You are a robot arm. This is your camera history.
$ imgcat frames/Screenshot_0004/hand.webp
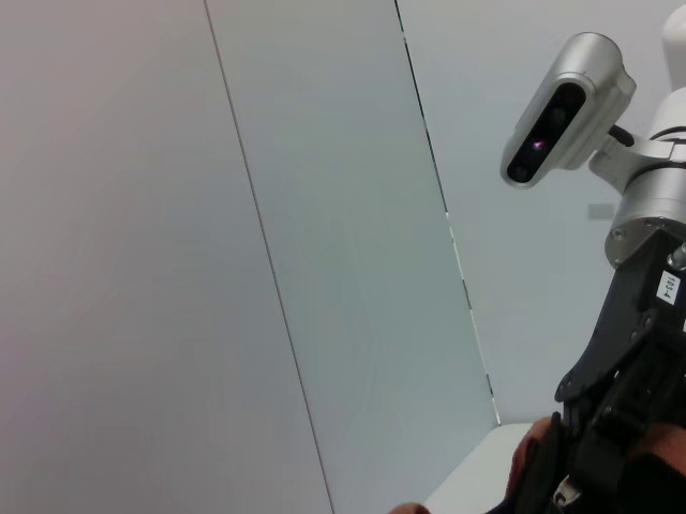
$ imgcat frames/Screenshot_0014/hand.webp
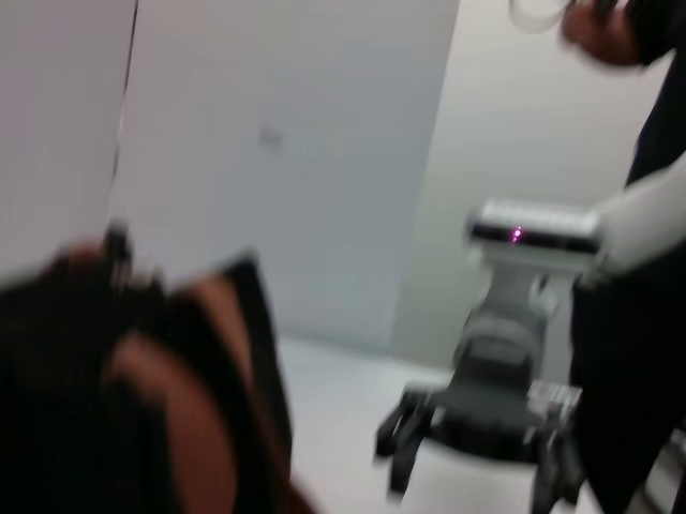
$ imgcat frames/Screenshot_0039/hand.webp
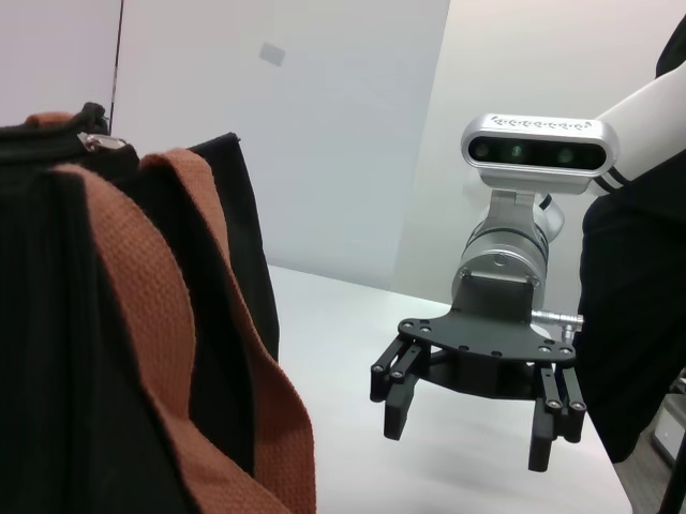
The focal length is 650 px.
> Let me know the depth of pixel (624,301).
Roughly 108.9cm
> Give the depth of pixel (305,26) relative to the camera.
Roughly 79.7cm
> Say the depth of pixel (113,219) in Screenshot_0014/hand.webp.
Roughly 87.2cm
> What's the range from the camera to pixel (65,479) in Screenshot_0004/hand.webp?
Roughly 39.4cm
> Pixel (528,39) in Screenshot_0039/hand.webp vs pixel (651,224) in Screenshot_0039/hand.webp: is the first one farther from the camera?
Yep
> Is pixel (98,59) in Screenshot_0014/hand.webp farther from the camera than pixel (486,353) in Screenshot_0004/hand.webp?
Nope
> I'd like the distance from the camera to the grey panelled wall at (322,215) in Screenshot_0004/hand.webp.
Roughly 66.7cm
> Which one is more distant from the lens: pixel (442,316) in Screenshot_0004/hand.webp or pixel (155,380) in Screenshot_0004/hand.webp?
Pixel (442,316) in Screenshot_0004/hand.webp
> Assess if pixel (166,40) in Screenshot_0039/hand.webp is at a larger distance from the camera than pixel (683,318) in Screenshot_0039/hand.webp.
Nope
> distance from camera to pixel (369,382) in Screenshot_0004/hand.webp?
Roughly 68.1cm
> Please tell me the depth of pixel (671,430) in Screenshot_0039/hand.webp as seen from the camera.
Roughly 203.5cm
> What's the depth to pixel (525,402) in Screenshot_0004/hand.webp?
Roughly 91.3cm
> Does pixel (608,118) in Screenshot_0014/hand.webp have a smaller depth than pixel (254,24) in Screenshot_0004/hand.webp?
Nope
